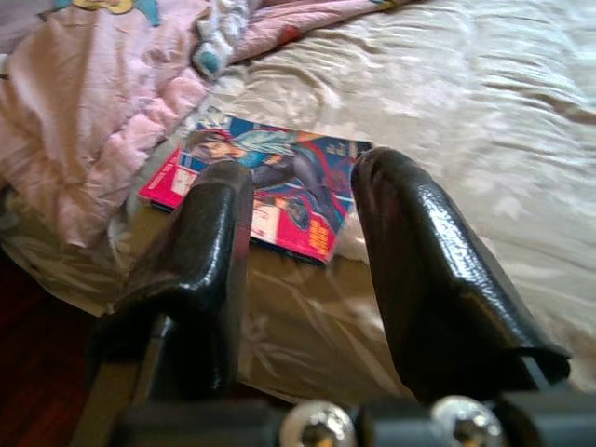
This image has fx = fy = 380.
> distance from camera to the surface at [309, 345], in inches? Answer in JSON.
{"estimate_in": 13.6}
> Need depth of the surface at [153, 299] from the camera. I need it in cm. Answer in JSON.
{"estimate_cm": 6.7}
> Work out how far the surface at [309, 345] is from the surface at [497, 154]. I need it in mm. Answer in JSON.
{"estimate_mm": 292}
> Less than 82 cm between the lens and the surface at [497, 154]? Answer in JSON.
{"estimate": true}
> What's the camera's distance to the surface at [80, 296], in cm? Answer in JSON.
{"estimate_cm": 51.6}
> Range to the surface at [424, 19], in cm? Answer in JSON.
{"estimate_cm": 62.3}
